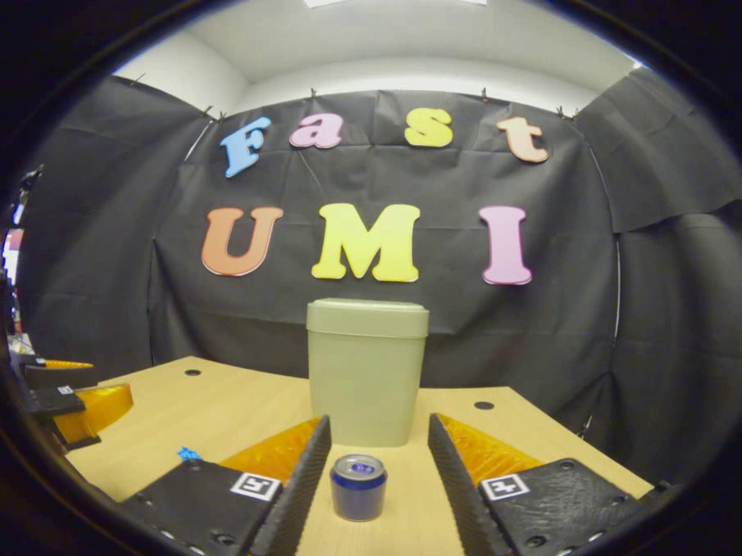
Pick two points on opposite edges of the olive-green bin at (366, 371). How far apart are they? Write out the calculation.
Real size ≈ 19.0 cm
Edges: (308, 370), (421, 376)
Size in the image = sqrt((421 - 308)^2 + (376 - 370)^2) = 113 px
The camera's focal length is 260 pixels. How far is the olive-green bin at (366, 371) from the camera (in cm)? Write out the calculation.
Distance from the camera = focal length * real size / size in the image = 260 * 19.0 / 113 = 43.7 cm
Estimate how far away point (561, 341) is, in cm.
74.1
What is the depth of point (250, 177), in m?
0.856
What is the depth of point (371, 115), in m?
0.862
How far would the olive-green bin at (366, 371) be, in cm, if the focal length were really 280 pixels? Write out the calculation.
Distance from the camera = focal length * real size / size in the image = 280 * 19.0 / 113 = 47.1 cm
